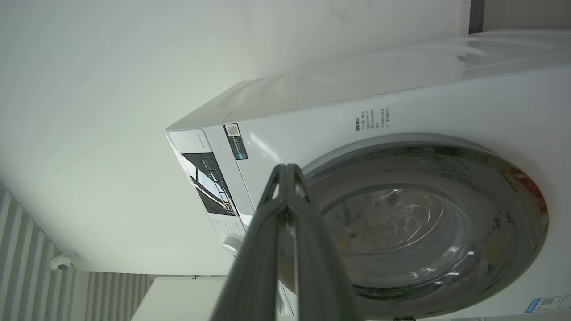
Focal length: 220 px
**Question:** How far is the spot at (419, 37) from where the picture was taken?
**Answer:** about 767 mm

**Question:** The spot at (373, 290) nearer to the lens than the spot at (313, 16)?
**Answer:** yep

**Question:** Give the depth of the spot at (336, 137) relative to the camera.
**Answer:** about 346 mm

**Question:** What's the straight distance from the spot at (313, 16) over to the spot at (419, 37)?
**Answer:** about 385 mm

